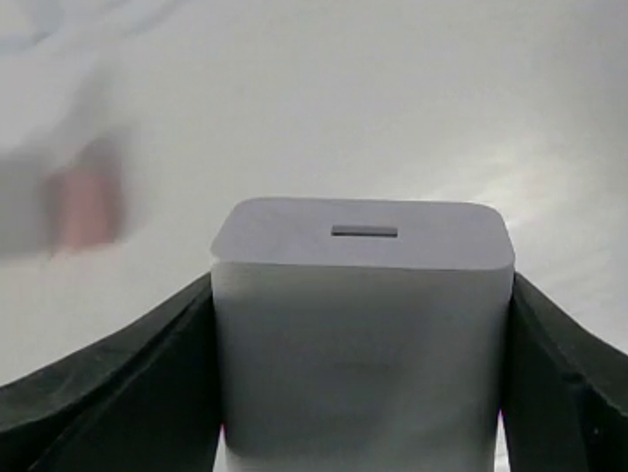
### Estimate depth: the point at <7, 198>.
I'd say 36.9 centimetres.

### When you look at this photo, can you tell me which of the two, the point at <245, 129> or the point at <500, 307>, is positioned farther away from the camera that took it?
That's the point at <245, 129>.

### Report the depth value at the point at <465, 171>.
Close to 26.0 centimetres.

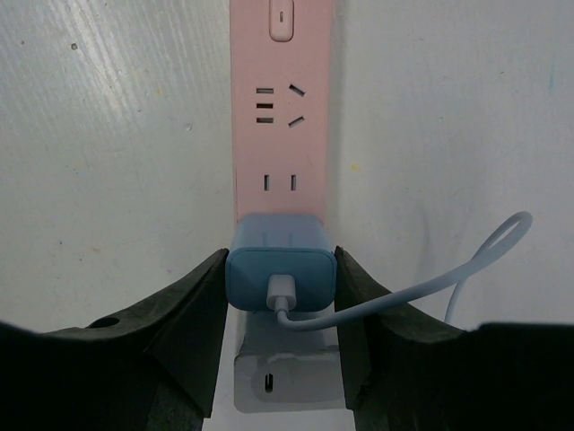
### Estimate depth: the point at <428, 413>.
I'd say 5.1 centimetres.

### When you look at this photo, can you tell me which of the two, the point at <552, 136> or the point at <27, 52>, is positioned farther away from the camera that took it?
That's the point at <552, 136>.

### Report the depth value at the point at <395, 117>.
Close to 19.1 centimetres.

